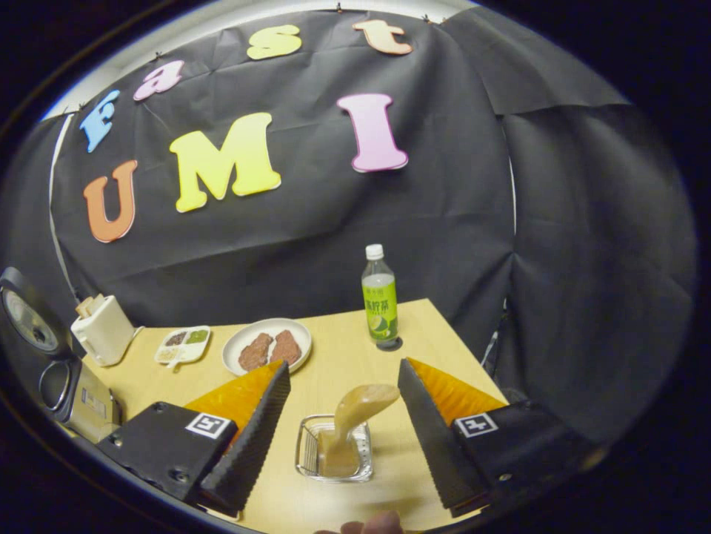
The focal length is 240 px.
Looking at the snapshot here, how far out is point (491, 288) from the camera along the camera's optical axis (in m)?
0.77

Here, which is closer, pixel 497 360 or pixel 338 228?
pixel 338 228

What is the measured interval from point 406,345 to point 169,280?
2.488ft

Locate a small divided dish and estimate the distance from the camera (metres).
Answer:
(184, 345), 0.458 metres

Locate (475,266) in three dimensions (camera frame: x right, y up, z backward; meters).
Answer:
(0.407, 0.003, -0.733)

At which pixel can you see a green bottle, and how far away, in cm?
(379, 297), 41.2 cm

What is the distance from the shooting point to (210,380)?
1.201 ft

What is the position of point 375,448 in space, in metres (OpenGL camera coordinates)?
(0.031, -0.272, -0.225)

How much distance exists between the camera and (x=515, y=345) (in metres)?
0.76

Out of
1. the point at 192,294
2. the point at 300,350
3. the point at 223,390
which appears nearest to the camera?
the point at 223,390

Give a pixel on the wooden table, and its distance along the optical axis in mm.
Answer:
[348,348], 456 mm

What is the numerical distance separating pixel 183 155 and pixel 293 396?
80.8 cm

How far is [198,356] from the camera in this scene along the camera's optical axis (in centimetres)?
42.4

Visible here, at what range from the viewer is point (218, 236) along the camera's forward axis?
24.55 inches

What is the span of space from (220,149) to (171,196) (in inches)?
8.96

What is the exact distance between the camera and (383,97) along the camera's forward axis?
55.4cm

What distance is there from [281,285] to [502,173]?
85.2 cm

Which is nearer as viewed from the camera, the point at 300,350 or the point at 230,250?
the point at 300,350

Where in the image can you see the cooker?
(56, 371)

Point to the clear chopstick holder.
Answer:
[335, 451]

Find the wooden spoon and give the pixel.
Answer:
(361, 406)

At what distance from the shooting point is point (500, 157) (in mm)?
615

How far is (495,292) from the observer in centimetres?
77.4
